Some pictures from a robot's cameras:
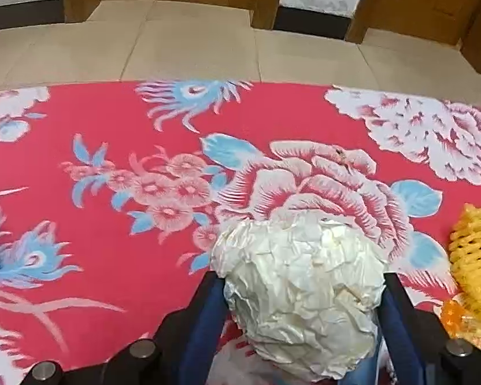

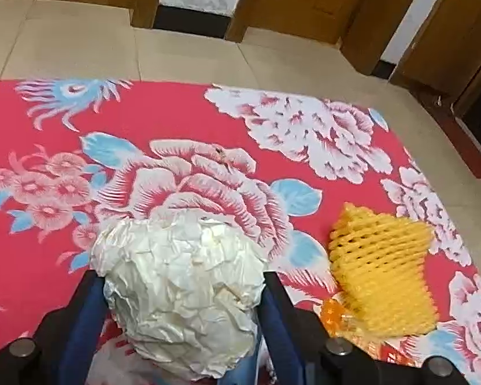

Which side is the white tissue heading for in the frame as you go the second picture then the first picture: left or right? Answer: right
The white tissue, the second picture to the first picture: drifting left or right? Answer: right
